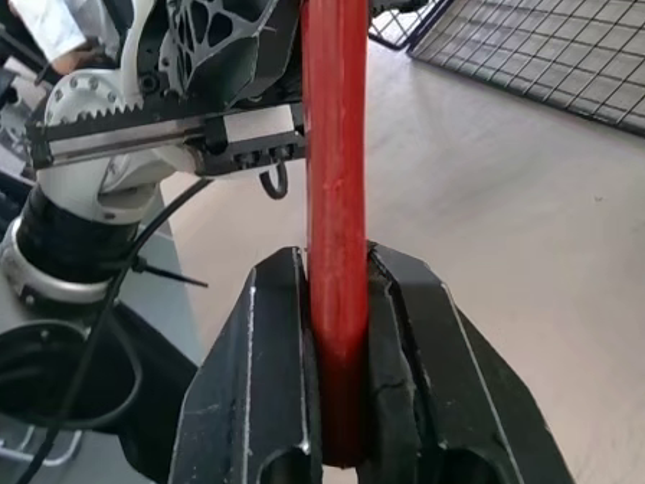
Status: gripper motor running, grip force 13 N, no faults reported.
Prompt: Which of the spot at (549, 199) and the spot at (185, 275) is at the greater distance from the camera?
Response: the spot at (185, 275)

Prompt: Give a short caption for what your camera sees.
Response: Gripper holding a red bar

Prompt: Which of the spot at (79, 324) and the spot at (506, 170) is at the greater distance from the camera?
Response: the spot at (79, 324)

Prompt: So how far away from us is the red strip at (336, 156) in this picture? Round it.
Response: ~3in

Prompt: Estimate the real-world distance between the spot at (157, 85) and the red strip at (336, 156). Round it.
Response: ~4in

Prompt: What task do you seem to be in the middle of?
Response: Gripping or moving a red object

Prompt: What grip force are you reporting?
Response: 13 N

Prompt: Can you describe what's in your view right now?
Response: Black gripper jaws hold a long red object over a pale surface, with white and black robot arm parts on the left and a dark wire mesh at the upper right.

